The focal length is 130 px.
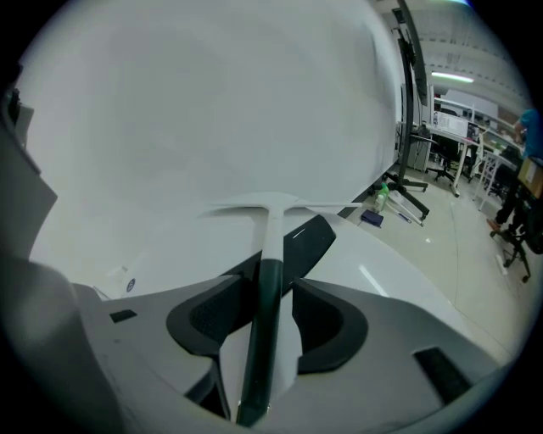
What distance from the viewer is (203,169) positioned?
28.7 cm

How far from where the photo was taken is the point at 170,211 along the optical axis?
27.7cm

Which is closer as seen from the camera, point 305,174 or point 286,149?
point 286,149

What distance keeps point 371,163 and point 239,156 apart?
41.91 inches

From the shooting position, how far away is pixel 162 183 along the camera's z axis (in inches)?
9.59

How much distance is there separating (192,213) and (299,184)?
381 mm

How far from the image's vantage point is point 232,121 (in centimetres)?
27.3

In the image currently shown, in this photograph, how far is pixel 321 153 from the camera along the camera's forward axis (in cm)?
48.7

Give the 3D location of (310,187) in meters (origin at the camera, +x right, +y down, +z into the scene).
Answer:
(0.170, -0.123, 0.529)

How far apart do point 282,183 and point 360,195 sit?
2.682 ft

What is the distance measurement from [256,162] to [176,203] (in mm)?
246

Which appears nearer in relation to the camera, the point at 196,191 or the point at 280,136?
the point at 196,191

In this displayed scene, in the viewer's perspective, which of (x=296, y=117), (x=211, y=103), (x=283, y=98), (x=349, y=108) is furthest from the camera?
(x=349, y=108)

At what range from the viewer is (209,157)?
28.3 centimetres

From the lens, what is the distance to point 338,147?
1.759ft

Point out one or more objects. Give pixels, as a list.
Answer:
- squeegee (270, 245)

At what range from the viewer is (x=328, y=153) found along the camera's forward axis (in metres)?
0.510

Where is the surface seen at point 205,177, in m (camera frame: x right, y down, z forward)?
(-0.166, -0.098, 0.297)
